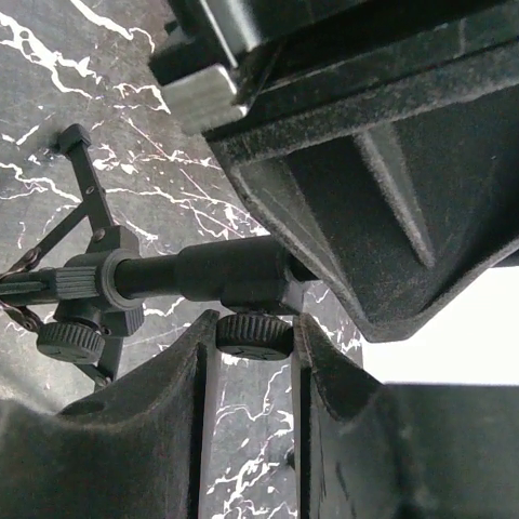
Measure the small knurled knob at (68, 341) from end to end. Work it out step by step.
True size ≈ 2.2 cm
Opposite edges: (37, 337), (103, 347)
Size in the image = √((103 - 37)² + (347 - 337)²) = 67 px
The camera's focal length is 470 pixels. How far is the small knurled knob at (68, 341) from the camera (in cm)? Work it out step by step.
Distance = focal length · true size / size in the image = 470 · 2.2 / 67 = 15.4 cm
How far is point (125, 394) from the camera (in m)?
0.080
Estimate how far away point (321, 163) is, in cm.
8.9
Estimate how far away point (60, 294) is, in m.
0.155
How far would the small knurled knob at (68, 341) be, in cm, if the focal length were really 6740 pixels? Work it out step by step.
Distance = focal length · true size / size in the image = 6740 · 2.2 / 67 = 221.3 cm
